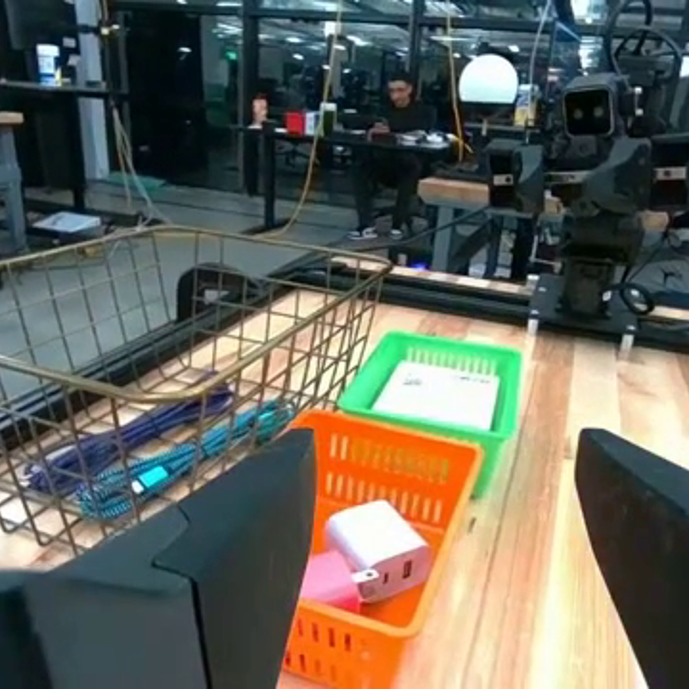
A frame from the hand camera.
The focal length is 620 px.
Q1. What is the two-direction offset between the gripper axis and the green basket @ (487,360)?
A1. 2.5 inches to the right, 5.0 inches down

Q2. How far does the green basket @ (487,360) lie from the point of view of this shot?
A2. ~20.1 inches

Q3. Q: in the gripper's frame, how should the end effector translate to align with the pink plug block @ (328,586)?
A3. 1.6 inches to the left, 5.5 inches down

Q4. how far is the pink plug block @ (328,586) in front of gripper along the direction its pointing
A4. ~5.0 inches

